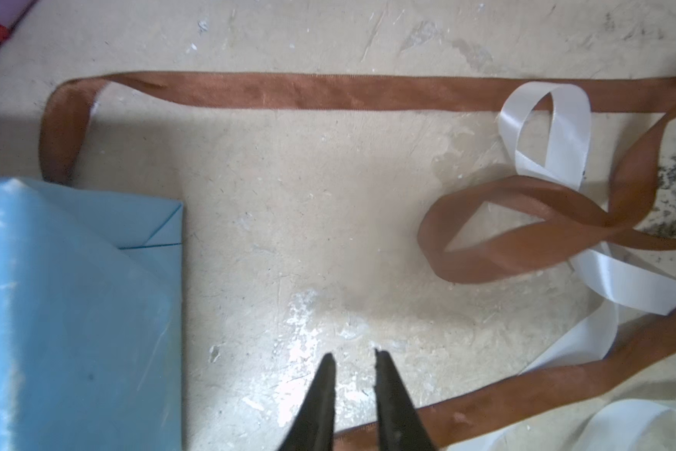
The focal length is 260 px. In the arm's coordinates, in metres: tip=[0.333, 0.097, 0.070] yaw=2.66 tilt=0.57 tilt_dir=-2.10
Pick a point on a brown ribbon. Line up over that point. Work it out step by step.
Brown ribbon: at (307, 90)
Going straight down, the gripper lands at: (353, 321)
Offset right in the image: about -0.030 m
Offset up in the image: about 0.133 m
Image right, in the arm's axes = (cos(yaw), sin(yaw)) = (cos(2.66), sin(2.66)) = (-0.886, 0.463)
Image up, in the arm's axes = (-sin(yaw), cos(yaw)) = (-0.463, -0.886)
Move = offset right * image right + offset up * image up = -0.030 * (-0.886, 0.463) + 0.133 * (-0.463, -0.886) = (-0.035, -0.132) m
Target = tip + move = (0.333, 0.097) + (-0.035, -0.132) = (0.298, -0.035) m
Distance to move = sqrt((-0.035)^2 + (-0.132)^2) = 0.137 m
Lined up to begin with (within 0.02 m)? 0.137 >= 0.02, so no
